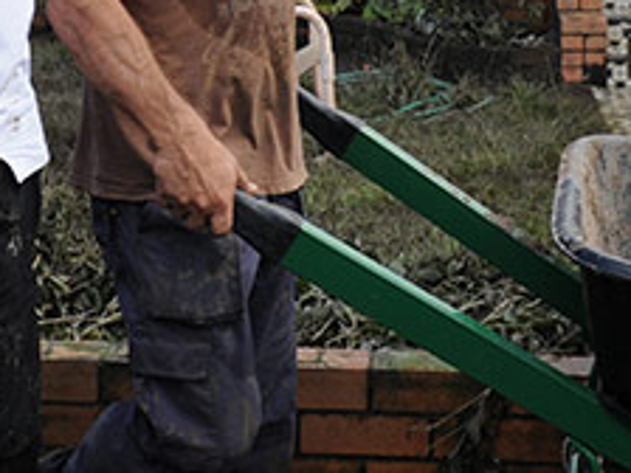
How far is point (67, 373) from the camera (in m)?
3.28
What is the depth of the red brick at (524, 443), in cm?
324.2
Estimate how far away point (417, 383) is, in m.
3.23
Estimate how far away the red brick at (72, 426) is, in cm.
328.7
